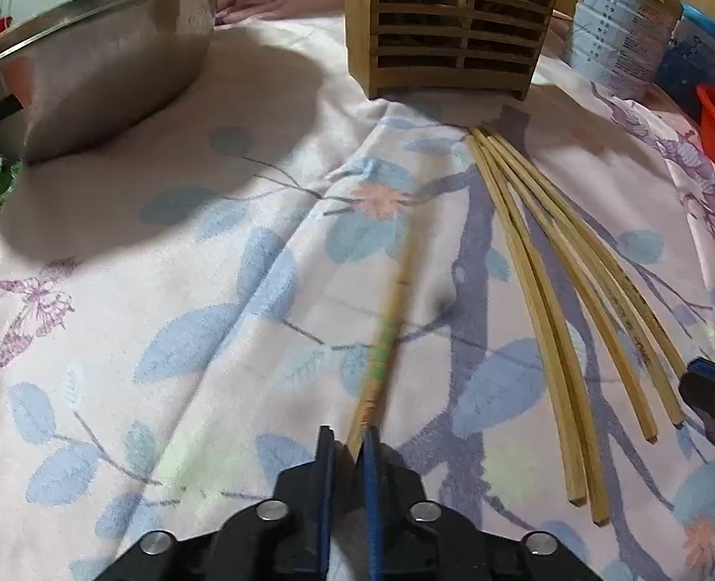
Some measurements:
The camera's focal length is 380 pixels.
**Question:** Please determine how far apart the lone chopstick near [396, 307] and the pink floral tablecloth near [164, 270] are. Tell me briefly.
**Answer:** About 0.107 m.

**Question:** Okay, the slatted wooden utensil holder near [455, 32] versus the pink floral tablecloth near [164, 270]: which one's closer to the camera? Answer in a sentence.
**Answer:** That's the pink floral tablecloth.

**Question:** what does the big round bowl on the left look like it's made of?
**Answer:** it looks like it's made of shiny metal, probably stainless steel.

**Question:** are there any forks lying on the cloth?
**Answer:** no, no forks there

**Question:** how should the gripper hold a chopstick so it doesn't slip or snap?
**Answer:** pinch it firmly but gently across its thin width

